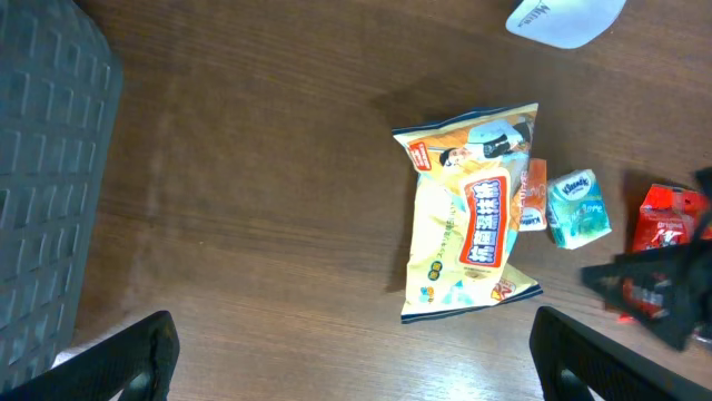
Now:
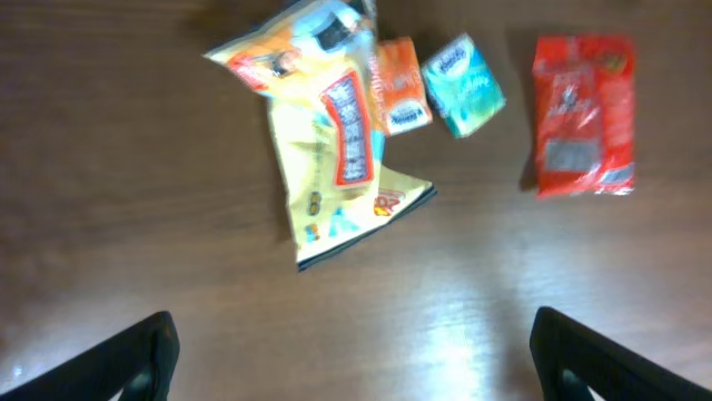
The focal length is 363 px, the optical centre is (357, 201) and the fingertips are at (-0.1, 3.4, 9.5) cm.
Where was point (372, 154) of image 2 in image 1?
[503, 247]
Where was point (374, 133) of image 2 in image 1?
[509, 230]
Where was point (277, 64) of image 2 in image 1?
[444, 155]
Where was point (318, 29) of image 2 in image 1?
[488, 140]
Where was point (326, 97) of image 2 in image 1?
[471, 189]
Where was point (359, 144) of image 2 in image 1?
[491, 234]
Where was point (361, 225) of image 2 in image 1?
[475, 301]
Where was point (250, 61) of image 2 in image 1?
[424, 148]
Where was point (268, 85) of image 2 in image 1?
[430, 168]
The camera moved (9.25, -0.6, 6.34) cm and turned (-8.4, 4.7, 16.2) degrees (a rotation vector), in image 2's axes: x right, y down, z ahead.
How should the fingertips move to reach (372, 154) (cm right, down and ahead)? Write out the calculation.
Match in image 1: (503, 247)
Lens distortion: small
Corrected for the turn = (503, 247) rotated by (8.4, -4.7, -16.2) degrees = (469, 157)
Shift in x = 469 - 372 = 97 px
Pixels from centre = 469 - 357 = 112 px
Depth = (focal length × move right - pixels from centre × move ahead) / shift = (363 × 9.25 - 112 × 6.34) / 97 = (3357.75 - 710.08) / 97 = 2647.67 / 97 = 27.3 cm
Right of the camera = (x - centre x) × depth / focal length = (372 - 357) × 27.3 / 363 = 1.1 cm
Down from the camera = (y - centre y) × depth / focal length = (154 - 201) × 27.3 / 363 = -3.5 cm
Offset = (right, down, depth) - fingertips = (1.1, -3.5, 27.3) - (-0.1, 3.4, 9.5) = (1.2, -6.9, 17.8) cm
Would closing now pinch that exact spot? no
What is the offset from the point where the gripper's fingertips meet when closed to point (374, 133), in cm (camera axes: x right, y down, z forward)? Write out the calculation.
Match in image 1: (509, 230)
Lens distortion: small
Corrected for the turn = (509, 230) rotated by (8.4, -4.7, -16.2) degrees = (471, 139)
Shift in x = 471 - 374 = 97 px
Pixels from centre = 471 - 357 = 114 px
Depth = (focal length × move right - pixels from centre × move ahead) / shift = (363 × 9.25 - 114 × 6.34) / 97 = (3357.75 - 722.76) / 97 = 2634.99 / 97 = 27.2 cm
Right of the camera = (x - centre x) × depth / focal length = (374 - 357) × 27.2 / 363 = 1.3 cm
Down from the camera = (y - centre y) × depth / focal length = (133 - 201) × 27.2 / 363 = -5.1 cm
Offset = (right, down, depth) - fingertips = (1.3, -5.1, 27.2) - (-0.1, 3.4, 9.5) = (1.4, -8.5, 17.7) cm
Would closing now pinch that exact spot? no
